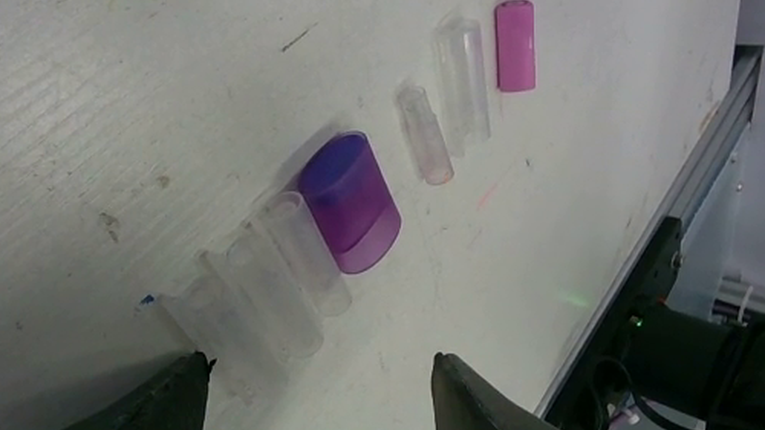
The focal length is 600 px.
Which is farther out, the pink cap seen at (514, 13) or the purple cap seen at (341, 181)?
pink cap
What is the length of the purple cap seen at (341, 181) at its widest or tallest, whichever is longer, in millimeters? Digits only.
35
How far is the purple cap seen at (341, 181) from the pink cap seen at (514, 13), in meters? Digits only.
0.103
